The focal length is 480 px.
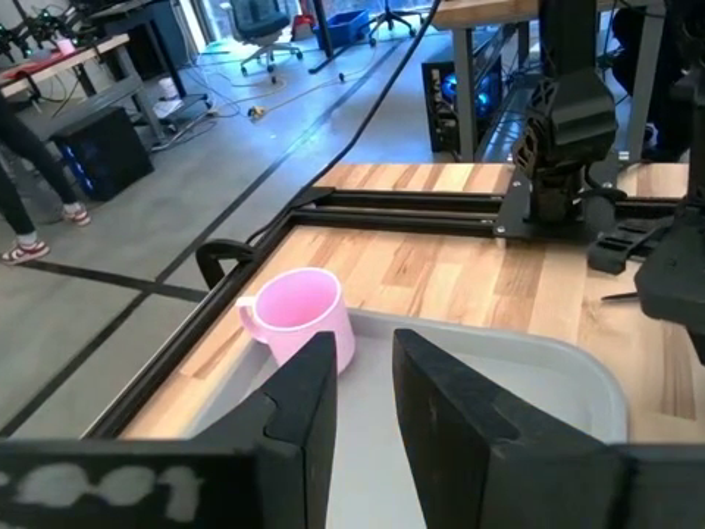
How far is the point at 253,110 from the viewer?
4110mm

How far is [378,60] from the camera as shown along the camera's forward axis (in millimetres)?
4577

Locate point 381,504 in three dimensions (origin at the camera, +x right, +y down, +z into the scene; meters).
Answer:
(0.022, 0.189, 0.374)

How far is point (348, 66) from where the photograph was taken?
4616 millimetres

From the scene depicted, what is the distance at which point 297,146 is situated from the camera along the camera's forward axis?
10.988ft

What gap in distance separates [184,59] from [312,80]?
4.841 feet

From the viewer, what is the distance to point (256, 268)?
2.179 feet

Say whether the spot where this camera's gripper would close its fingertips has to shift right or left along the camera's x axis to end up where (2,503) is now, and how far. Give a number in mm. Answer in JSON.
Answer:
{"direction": "left", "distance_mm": 30}

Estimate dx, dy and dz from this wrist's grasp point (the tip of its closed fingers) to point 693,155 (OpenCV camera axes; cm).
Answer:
(21.1, -8.9, 20.1)

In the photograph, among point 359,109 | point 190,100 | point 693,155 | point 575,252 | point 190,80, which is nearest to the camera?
point 693,155

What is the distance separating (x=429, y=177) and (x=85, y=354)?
1878mm

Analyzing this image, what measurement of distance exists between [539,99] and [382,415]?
0.354 metres

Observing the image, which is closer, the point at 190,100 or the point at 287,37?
the point at 190,100

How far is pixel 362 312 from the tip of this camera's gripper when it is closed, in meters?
0.418

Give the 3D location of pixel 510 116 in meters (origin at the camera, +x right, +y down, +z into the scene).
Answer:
(0.836, -0.788, 2.587)

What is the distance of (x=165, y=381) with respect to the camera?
53.2 centimetres

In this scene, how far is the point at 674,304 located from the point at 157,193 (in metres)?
3.377

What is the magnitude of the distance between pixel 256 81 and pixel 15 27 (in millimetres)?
2142

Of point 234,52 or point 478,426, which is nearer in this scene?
point 478,426

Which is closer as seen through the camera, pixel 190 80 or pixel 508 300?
pixel 508 300

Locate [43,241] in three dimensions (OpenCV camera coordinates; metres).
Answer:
(-2.078, -0.154, 3.057)

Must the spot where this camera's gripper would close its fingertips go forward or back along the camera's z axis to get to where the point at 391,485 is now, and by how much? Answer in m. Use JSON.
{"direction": "forward", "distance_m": 0.274}

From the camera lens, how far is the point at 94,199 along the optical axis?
11.094 ft

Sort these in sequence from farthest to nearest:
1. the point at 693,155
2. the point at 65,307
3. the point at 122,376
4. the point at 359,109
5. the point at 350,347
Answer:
the point at 359,109 > the point at 65,307 > the point at 122,376 > the point at 350,347 > the point at 693,155

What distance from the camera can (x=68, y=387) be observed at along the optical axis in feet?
6.142

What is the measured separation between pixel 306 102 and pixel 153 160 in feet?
4.489

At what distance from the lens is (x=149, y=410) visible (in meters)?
0.501
